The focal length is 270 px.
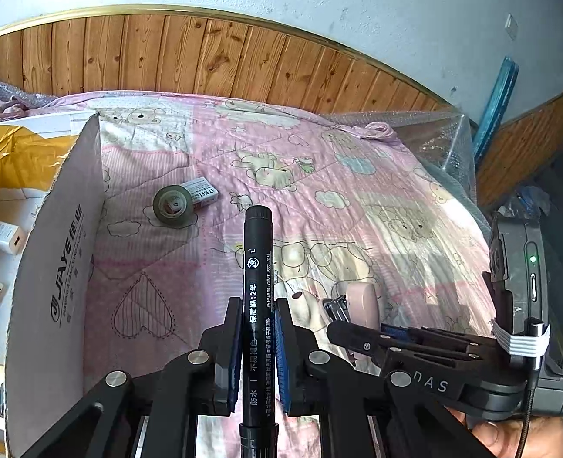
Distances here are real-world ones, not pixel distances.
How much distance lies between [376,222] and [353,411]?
0.414m

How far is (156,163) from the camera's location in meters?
0.366

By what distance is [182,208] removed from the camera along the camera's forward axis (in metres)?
0.300

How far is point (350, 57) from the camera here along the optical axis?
1.893 ft

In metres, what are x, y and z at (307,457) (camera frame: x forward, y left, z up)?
(0.166, -0.028, -0.193)

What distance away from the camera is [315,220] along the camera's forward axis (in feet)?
1.267

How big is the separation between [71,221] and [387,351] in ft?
0.787

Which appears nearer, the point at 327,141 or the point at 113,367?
the point at 113,367

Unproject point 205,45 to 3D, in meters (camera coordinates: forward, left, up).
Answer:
(0.476, 0.157, 0.411)

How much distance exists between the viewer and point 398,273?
0.367m

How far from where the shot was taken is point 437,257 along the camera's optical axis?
1.424ft

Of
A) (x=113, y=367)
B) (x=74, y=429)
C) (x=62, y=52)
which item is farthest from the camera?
(x=62, y=52)

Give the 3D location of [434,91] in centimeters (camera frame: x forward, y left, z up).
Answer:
(70.0, -51.8, 45.5)

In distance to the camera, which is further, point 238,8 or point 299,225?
point 238,8

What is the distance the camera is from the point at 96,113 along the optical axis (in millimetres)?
208

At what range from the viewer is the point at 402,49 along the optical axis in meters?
0.580

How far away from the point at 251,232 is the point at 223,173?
29.1 centimetres

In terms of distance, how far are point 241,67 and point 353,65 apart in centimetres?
29.6

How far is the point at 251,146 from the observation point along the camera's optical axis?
48.5cm

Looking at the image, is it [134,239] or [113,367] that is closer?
[113,367]

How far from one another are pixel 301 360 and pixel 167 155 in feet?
1.281

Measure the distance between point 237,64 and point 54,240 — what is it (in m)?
0.563

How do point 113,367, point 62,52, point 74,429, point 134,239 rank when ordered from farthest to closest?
point 62,52
point 134,239
point 113,367
point 74,429
